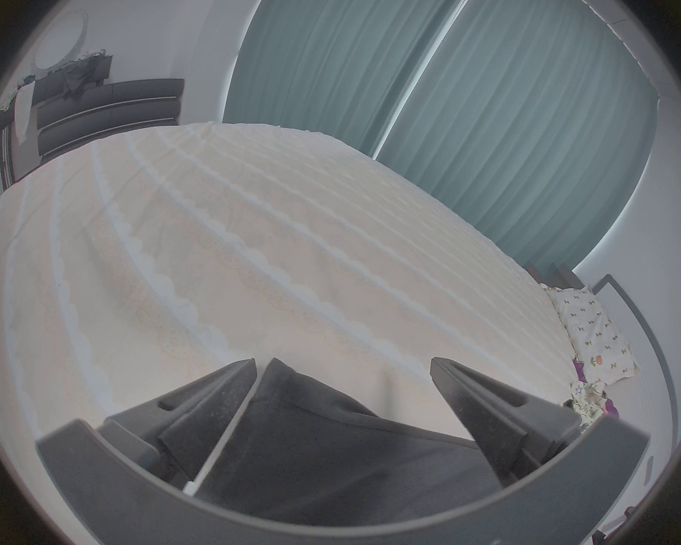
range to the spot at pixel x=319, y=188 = 13.1 inches
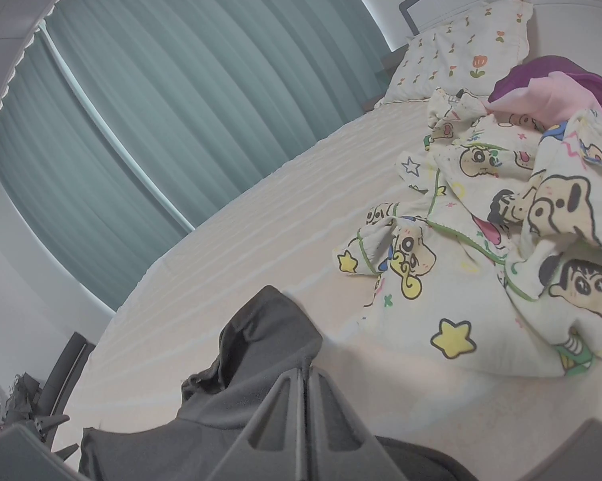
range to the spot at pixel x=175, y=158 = 46.8 inches
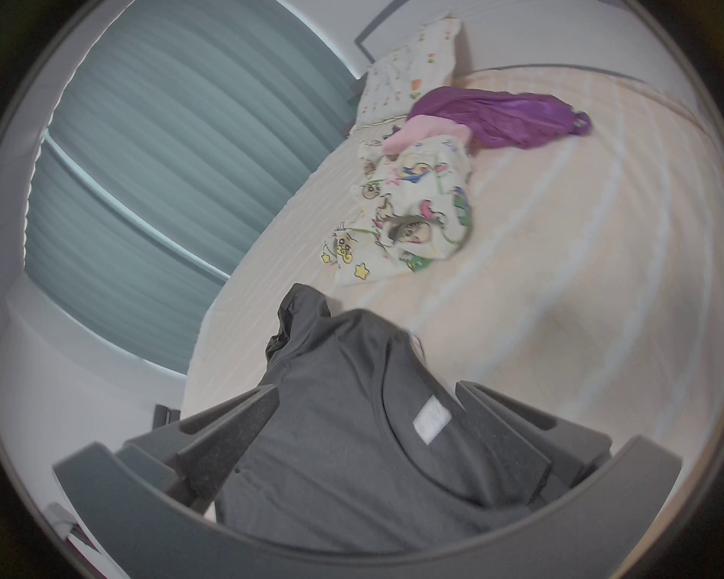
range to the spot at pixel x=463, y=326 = 6.5 inches
